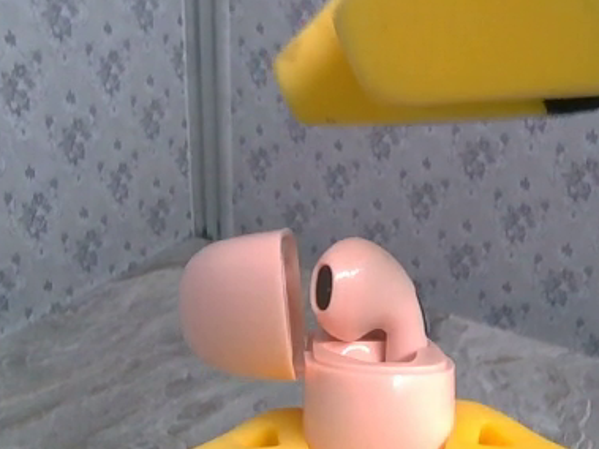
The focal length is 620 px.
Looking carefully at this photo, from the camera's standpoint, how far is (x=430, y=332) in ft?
2.135

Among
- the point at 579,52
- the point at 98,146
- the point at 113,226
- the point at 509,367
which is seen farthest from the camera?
the point at 113,226

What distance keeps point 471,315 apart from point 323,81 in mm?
681

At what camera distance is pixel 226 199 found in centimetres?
88.5

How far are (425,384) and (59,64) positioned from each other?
2.139 feet

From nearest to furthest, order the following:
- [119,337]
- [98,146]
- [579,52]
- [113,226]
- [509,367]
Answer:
[579,52], [509,367], [119,337], [98,146], [113,226]

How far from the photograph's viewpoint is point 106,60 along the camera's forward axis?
0.696 metres

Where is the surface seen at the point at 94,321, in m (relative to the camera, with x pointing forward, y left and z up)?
(0.664, 0.210, -0.100)

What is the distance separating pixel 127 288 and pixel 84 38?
0.274 metres

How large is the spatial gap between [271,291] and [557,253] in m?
0.658

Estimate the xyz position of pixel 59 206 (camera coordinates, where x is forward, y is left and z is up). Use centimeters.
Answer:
(68.9, 25.4, 2.0)

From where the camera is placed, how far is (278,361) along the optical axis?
0.080m

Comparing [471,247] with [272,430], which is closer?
[272,430]

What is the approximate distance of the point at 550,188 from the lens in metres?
0.648

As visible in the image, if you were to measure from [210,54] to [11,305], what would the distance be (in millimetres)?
375

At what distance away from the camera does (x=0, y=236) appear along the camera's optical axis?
636mm

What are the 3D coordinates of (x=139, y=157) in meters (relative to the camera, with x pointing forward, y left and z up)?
(0.775, 0.192, 0.082)

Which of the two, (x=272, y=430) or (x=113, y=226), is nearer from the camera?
(x=272, y=430)

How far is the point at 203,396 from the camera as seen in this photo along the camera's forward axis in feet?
1.832

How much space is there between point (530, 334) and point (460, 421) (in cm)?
69.2

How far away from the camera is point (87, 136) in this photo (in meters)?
0.699

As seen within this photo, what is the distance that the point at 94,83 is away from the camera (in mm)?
691

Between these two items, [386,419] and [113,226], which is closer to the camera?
[386,419]
